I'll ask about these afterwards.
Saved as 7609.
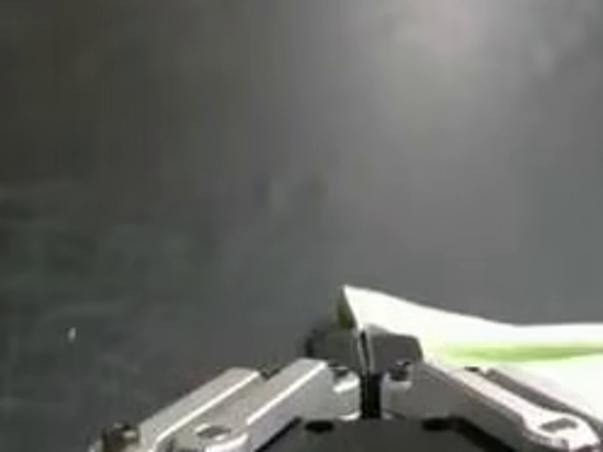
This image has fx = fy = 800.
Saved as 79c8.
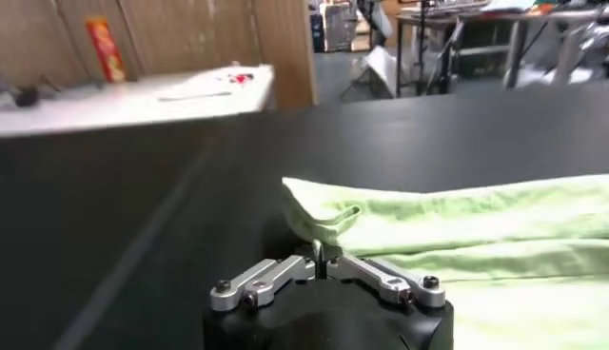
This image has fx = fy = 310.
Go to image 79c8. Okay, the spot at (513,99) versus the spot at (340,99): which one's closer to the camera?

spot at (513,99)

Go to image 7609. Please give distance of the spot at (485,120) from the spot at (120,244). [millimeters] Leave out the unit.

167

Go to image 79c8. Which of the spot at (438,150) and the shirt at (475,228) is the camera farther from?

spot at (438,150)

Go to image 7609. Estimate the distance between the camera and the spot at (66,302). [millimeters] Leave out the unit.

239

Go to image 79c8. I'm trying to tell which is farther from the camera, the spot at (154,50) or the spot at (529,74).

spot at (529,74)

